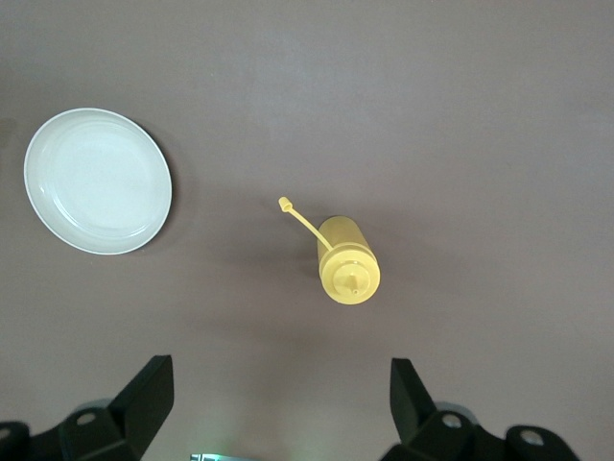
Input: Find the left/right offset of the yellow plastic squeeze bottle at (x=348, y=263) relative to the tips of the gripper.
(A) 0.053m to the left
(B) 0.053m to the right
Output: B
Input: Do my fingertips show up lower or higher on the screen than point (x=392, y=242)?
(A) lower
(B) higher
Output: A
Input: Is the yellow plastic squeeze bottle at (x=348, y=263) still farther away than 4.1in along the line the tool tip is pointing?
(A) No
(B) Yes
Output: B
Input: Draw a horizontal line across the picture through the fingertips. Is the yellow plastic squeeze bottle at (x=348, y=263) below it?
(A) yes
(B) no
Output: B
